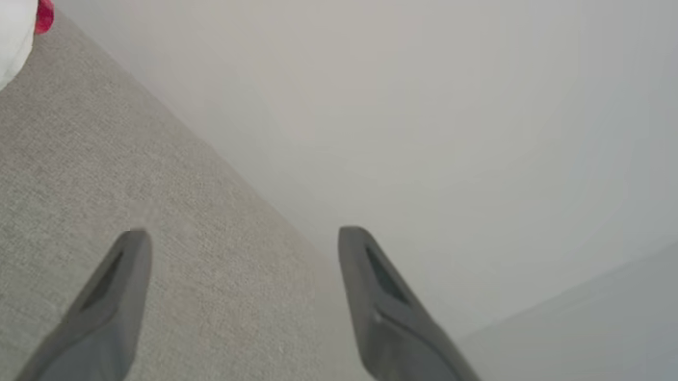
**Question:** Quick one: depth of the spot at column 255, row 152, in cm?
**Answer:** 62.3cm.

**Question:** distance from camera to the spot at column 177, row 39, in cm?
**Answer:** I'd estimate 52.7cm.

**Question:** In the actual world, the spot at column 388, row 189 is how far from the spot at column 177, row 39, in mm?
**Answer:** That's roughly 343mm.

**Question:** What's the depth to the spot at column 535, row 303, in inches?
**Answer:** Around 32.5in.

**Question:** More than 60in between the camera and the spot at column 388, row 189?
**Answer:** no

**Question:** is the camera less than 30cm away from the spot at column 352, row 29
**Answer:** no

